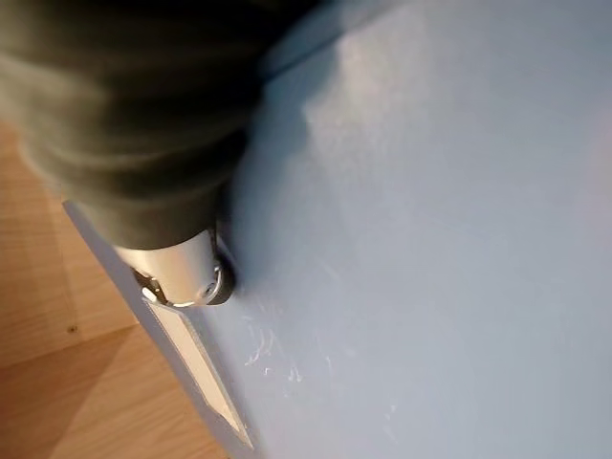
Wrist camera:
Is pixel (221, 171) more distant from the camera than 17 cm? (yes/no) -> no
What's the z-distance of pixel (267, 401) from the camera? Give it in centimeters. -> 14.7 cm
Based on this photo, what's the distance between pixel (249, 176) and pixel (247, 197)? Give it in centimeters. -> 0.7 cm
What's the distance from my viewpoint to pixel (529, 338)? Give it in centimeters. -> 5.5 cm
